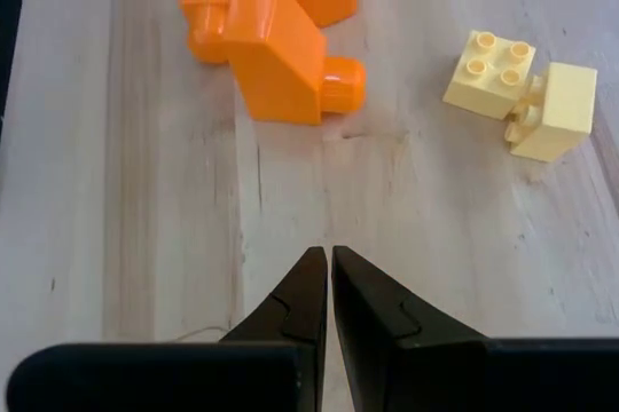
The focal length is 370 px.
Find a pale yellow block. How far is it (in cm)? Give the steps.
Pixel: (486, 89)
Endpoints: (477, 112), (503, 39)
Size in the image = √((503 - 477)² + (112 - 39)²) = 77 px
True size ≈ 3.6 cm
Depth = focal length × true size / size in the image = 370 × 3.6 / 77 = 17.3 cm
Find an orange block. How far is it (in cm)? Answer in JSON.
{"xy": [259, 34], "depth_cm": 14.4}
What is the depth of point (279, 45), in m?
0.149
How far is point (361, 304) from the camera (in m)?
0.075
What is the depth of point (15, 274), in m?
0.191
